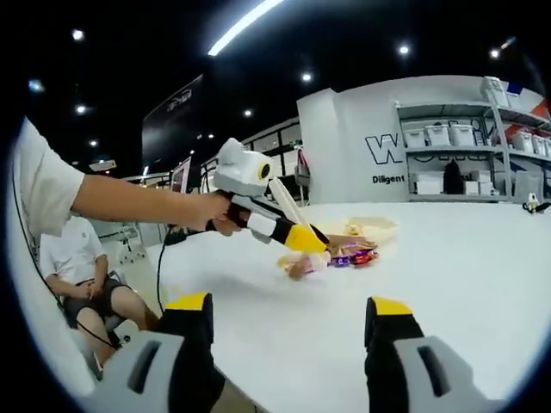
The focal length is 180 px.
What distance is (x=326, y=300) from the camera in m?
0.204

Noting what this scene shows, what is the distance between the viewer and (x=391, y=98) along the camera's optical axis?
1.977m

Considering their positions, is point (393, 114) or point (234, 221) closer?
point (234, 221)

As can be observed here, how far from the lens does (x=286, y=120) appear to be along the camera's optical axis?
12.304ft

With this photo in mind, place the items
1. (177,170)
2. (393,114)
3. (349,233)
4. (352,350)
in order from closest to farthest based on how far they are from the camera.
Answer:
(352,350) < (349,233) < (177,170) < (393,114)

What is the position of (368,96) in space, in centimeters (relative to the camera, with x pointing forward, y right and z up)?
(220.4, 128.9, 187.8)

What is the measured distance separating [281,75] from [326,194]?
2.126 m

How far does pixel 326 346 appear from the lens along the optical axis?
0.129 meters

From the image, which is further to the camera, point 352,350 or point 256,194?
point 256,194

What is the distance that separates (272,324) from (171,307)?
0.406ft

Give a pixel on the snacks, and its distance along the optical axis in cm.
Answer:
(340, 254), 29.8 cm

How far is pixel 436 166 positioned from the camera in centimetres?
181.9

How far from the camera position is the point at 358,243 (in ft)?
0.986

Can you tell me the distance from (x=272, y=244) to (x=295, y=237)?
276 mm

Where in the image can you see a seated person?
(82, 267)

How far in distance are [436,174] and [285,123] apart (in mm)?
3272

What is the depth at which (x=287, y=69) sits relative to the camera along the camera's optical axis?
2.144 meters

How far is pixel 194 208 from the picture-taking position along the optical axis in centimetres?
24.2

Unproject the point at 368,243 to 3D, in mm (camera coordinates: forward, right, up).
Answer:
(297, 146, -49)

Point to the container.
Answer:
[379, 228]
